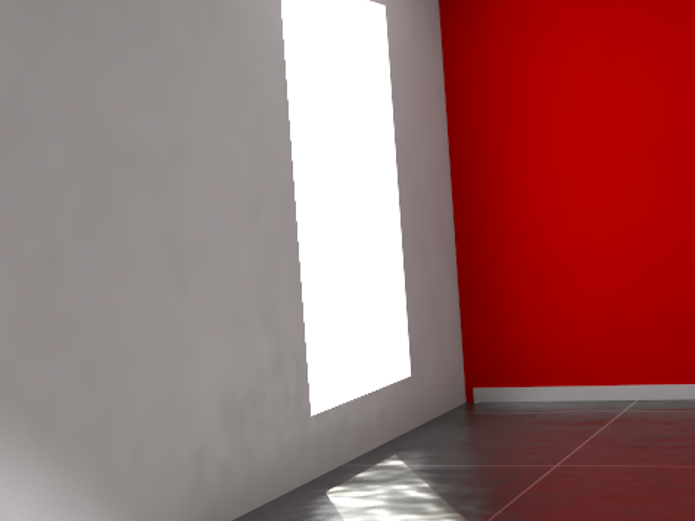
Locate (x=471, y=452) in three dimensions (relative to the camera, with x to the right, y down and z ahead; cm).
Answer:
(63, 97, 657)

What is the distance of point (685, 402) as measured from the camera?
757 centimetres

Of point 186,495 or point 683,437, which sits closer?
point 186,495

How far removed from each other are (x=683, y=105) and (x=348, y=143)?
199cm

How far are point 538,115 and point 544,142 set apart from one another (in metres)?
0.17

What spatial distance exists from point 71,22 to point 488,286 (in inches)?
160

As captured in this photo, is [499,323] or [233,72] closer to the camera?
[233,72]

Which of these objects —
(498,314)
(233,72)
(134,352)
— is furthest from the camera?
(498,314)

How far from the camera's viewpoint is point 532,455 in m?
6.37

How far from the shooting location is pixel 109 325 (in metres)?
4.79

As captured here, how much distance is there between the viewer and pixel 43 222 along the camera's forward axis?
4.48 metres

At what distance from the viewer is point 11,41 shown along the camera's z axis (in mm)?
4374

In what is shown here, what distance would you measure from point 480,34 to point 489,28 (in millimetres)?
67

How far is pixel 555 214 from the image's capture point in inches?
313

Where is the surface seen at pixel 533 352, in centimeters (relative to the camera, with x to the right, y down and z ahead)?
(116, 57, 806)

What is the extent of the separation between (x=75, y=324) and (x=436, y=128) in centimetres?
386

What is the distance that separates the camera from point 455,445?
22.3ft

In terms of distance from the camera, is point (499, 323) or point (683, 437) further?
point (499, 323)

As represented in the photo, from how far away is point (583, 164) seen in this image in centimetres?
786

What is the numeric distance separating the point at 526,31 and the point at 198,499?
155 inches

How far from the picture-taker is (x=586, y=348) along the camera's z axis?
7.92m

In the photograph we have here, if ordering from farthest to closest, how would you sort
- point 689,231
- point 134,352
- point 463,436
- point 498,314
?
point 498,314, point 689,231, point 463,436, point 134,352

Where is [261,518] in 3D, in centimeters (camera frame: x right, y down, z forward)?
(-36, 108, 550)
